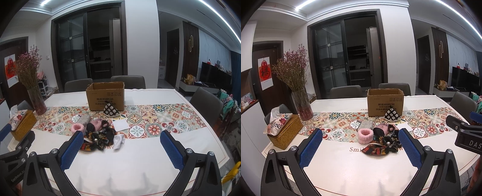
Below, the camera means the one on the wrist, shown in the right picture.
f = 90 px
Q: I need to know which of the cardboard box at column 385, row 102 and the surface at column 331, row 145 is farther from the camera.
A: The cardboard box at column 385, row 102
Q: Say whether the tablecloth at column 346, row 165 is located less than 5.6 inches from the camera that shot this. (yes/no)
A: No
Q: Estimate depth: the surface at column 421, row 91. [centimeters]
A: 295.3 centimeters
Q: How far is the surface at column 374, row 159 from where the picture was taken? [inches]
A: 12.8 inches
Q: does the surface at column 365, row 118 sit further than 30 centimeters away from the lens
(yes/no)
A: Yes
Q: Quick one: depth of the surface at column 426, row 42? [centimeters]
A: 203.5 centimeters
